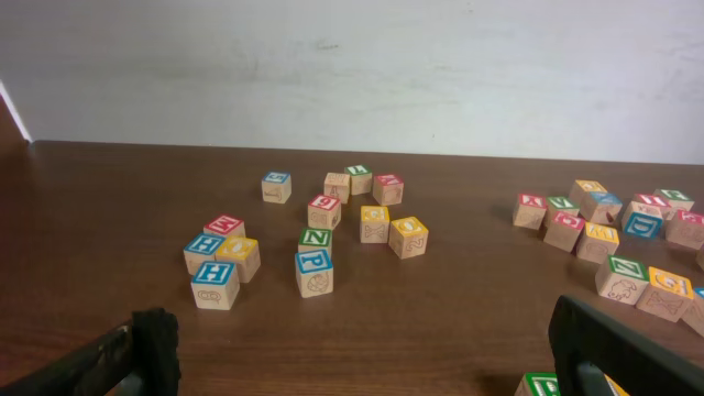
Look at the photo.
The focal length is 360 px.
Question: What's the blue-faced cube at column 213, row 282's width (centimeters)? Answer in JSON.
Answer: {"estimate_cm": 4.0}

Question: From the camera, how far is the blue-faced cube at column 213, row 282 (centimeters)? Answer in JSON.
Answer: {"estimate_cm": 29.9}

